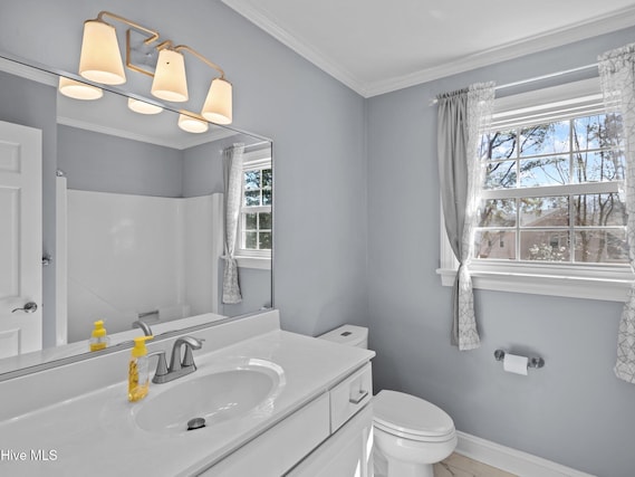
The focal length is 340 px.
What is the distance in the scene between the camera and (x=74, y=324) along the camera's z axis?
101 cm

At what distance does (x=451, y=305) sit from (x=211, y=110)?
1795 mm

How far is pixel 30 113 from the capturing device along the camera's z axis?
3.05 ft

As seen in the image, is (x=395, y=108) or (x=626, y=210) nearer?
(x=626, y=210)

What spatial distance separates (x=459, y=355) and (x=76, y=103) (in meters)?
2.32

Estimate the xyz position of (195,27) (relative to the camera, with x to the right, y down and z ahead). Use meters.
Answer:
(-0.50, -0.87, 1.38)

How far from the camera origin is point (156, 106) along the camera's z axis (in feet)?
4.02

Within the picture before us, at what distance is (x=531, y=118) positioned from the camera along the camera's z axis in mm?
1977

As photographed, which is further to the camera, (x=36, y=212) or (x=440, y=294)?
(x=440, y=294)

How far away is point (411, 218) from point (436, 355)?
93cm

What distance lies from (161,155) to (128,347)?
2.26ft

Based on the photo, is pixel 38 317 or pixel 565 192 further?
pixel 565 192

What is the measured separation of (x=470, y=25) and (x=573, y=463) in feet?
7.85

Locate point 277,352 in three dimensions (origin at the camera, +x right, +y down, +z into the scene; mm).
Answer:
(-161, 456, 1341)

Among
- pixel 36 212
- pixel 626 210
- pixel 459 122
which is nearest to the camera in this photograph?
pixel 36 212

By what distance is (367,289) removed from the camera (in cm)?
255

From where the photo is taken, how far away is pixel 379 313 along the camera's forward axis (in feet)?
8.18

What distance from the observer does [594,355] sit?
1781 millimetres

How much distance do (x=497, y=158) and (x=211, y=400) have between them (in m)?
2.08

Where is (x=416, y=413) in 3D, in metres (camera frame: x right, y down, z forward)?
(0.53, 0.93, 1.79)

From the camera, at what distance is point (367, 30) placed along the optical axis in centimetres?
181

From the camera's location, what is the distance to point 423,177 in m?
2.27

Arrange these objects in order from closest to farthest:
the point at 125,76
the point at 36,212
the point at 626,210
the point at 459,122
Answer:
the point at 36,212
the point at 125,76
the point at 626,210
the point at 459,122
